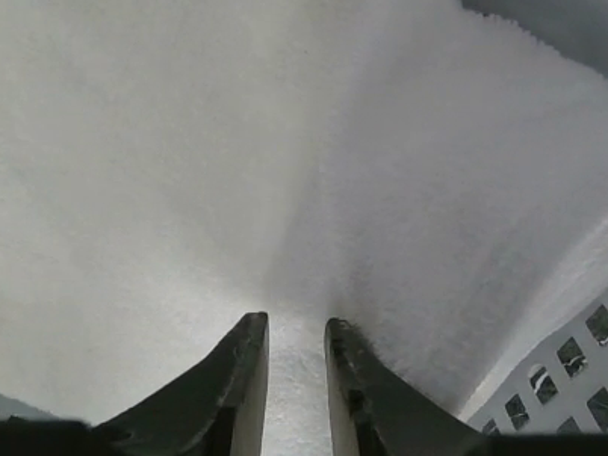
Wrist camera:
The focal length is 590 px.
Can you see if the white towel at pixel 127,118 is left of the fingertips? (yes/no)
yes

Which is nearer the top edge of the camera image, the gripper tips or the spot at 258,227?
the spot at 258,227

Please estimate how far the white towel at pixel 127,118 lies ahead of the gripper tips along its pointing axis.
36mm

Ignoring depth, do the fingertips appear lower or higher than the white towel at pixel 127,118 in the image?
lower

